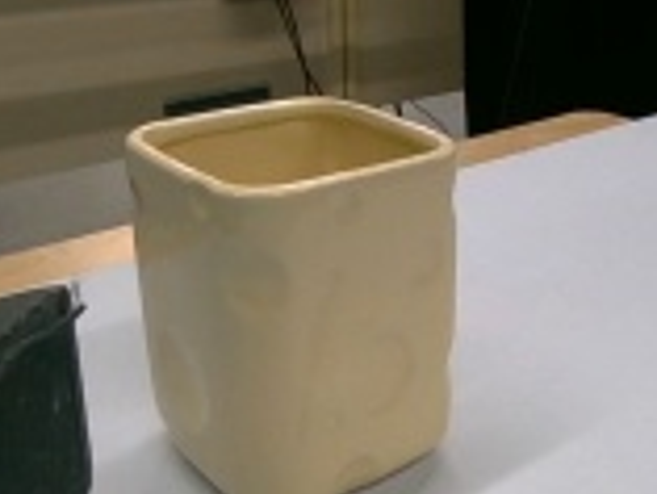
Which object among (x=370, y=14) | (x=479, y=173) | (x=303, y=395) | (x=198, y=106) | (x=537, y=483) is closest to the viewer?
(x=303, y=395)

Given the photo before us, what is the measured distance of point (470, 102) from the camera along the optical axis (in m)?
1.659

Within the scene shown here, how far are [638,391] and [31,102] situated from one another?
131.6 centimetres

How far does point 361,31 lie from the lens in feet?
5.872

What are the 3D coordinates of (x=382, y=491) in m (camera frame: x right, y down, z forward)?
(0.018, 0.079, 0.292)

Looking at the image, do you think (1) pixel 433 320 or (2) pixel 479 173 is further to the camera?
(2) pixel 479 173

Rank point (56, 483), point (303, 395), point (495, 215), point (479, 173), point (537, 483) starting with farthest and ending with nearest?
point (479, 173)
point (495, 215)
point (537, 483)
point (303, 395)
point (56, 483)

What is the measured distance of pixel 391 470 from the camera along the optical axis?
292 mm

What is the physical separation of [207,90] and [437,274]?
142.5cm

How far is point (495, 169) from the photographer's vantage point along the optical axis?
0.587 meters

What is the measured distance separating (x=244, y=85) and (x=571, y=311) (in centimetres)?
135.2

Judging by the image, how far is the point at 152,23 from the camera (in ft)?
5.063

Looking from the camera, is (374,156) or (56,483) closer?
(56,483)

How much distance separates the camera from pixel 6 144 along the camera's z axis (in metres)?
1.487

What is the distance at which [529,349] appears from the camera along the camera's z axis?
1.215 ft

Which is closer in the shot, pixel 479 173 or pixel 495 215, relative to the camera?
pixel 495 215

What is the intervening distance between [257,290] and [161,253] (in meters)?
0.041

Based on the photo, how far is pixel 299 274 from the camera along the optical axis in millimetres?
242

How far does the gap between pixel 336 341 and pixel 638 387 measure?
148 mm

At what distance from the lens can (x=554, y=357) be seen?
36.5 cm

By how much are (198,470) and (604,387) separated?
156 millimetres

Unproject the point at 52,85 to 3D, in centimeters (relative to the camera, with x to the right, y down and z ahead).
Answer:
(-43.1, -25.4, 149.1)

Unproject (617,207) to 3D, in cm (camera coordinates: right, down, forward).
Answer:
(16.9, -2.3, 51.8)
